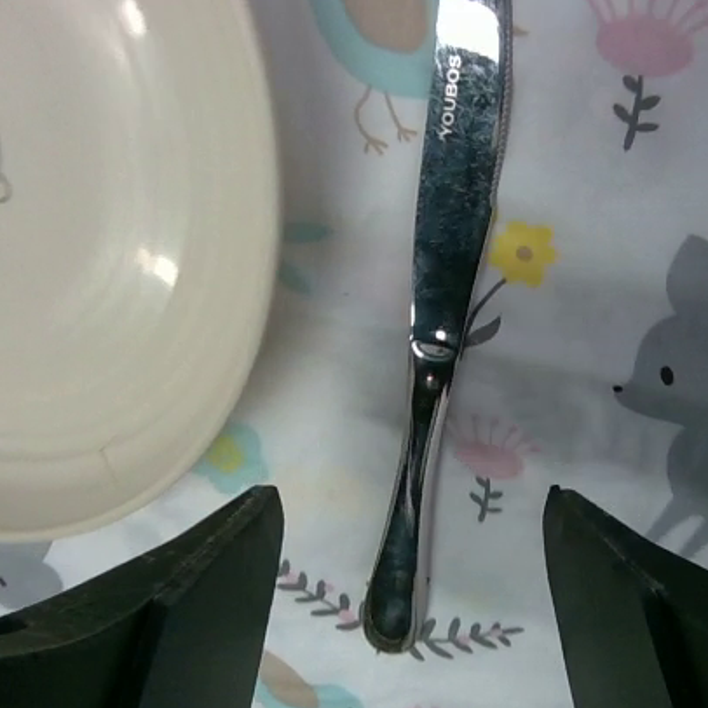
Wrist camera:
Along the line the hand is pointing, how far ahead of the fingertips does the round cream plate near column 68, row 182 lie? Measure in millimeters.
61 millimeters forward.

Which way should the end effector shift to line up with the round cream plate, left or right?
The round cream plate? left.

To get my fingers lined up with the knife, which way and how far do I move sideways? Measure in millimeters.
About 12 millimeters to the right.

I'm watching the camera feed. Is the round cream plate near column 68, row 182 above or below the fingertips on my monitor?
In the image, the round cream plate near column 68, row 182 is above the fingertips.

